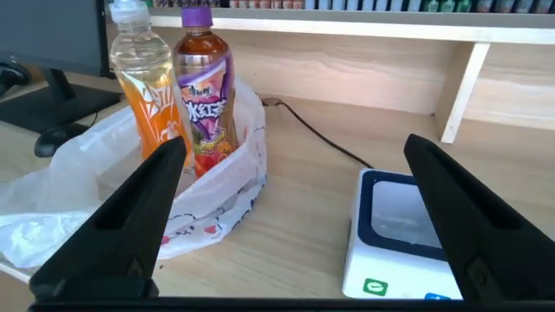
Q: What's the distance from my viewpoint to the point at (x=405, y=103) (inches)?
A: Somewhere near 21.9 inches.
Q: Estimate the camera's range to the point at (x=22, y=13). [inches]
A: Roughly 20.1 inches from the viewpoint.
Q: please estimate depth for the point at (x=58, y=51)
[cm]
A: About 49.6 centimetres from the camera.
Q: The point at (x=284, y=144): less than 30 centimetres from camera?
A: no
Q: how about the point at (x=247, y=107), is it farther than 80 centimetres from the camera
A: no
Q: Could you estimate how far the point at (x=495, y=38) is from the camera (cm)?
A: That's 37.4 centimetres.
